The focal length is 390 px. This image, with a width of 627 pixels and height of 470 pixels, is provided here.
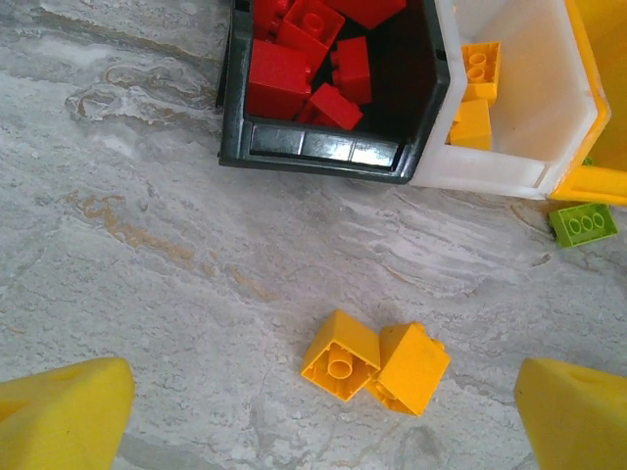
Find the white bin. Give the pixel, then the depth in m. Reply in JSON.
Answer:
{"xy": [490, 171], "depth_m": 0.262}

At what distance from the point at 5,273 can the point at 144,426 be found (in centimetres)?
9.9

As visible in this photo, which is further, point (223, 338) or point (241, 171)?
point (241, 171)

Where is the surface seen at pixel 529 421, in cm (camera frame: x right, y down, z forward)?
(4.9, 4.3, 8.8)

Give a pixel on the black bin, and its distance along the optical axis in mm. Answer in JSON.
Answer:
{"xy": [323, 147], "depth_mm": 219}

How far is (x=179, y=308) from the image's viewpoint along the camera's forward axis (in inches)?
8.09

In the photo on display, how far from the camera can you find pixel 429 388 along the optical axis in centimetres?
20.8

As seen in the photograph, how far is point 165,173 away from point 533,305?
279 mm

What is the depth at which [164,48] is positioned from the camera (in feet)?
0.805

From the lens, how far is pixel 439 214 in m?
0.286

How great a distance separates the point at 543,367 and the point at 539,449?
19mm

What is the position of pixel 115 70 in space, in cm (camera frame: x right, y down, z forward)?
(-12.3, -9.9, 23.0)

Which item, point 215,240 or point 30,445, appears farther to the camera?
point 215,240

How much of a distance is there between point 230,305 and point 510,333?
20.2 centimetres

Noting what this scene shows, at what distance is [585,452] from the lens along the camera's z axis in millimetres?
70

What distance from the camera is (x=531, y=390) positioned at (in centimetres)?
8.7

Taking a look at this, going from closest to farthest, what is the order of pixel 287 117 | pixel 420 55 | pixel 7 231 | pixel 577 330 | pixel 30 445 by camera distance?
1. pixel 30 445
2. pixel 7 231
3. pixel 420 55
4. pixel 287 117
5. pixel 577 330

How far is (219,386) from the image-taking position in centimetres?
20.2

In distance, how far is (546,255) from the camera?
12.31 inches
